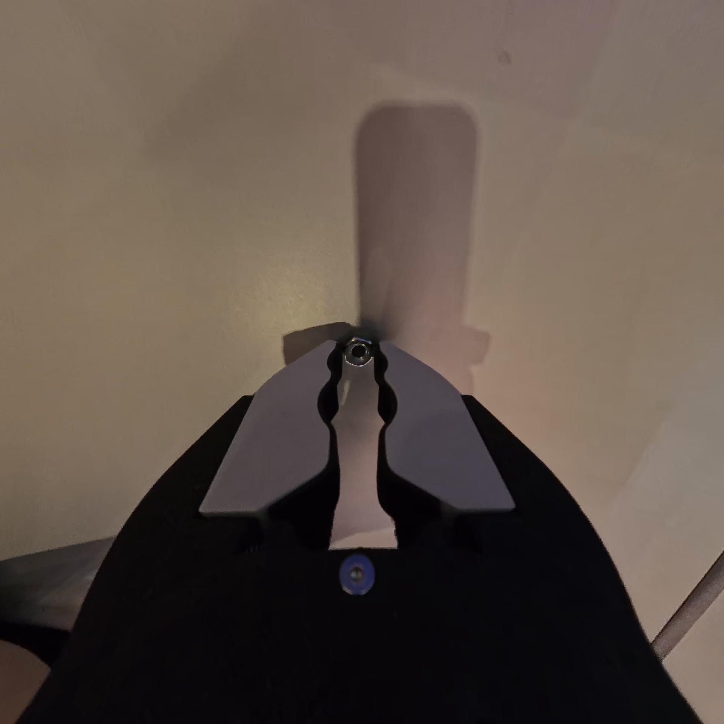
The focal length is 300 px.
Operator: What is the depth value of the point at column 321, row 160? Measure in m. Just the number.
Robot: 0.120
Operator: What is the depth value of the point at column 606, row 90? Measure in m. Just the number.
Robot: 0.117
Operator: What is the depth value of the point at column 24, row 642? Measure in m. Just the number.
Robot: 0.192
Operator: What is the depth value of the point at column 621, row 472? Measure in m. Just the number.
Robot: 0.181
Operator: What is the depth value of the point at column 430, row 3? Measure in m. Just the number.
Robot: 0.106
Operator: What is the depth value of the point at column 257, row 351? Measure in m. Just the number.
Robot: 0.145
